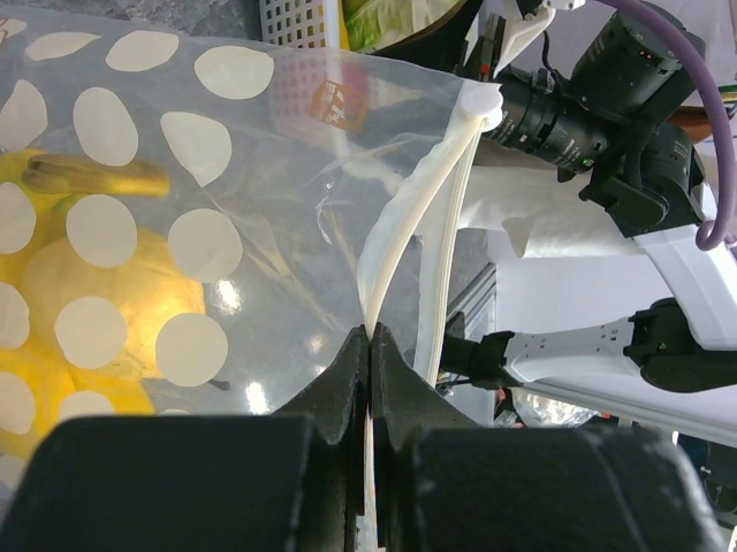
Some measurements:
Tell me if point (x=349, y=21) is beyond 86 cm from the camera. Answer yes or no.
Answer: no
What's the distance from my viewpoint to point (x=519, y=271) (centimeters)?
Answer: It's about 99.2 cm away.
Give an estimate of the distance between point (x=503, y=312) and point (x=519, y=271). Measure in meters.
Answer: About 0.110 m, straight-line.
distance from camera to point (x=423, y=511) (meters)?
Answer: Depth: 0.031 m.
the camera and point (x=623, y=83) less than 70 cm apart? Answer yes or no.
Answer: yes
